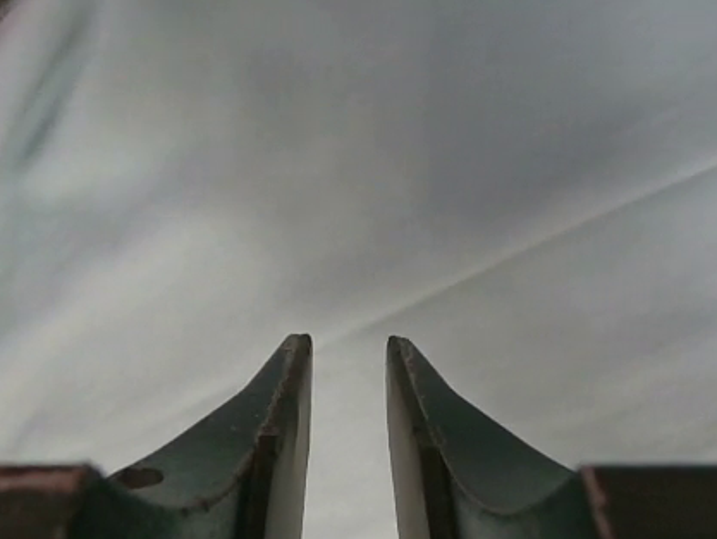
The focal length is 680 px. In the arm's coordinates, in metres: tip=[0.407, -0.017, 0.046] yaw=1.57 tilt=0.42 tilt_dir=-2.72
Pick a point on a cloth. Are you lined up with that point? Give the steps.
Cloth: at (540, 112)
Where the gripper would land: (373, 269)
Offset right in the picture ≈ 0.039 m
Offset up in the picture ≈ 0.045 m
Picture right, in the arm's axes = (cos(yaw), sin(yaw)) = (cos(1.57), sin(1.57)) = (0.001, 1.000)
Picture up, in the arm's axes = (-sin(yaw), cos(yaw)) = (-1.000, 0.001)
Move = offset right × picture right + offset up × picture up = 0.039 × (0.001, 1.000) + 0.045 × (-1.000, 0.001) = (-0.045, 0.039) m
New position = tip + move = (0.407, -0.017) + (-0.045, 0.039) = (0.362, 0.022) m
Length of the move = √((-0.045)² + 0.039²) = 0.060 m
Lined up (within 0.02 m)? 0.060 ≥ 0.02, so no
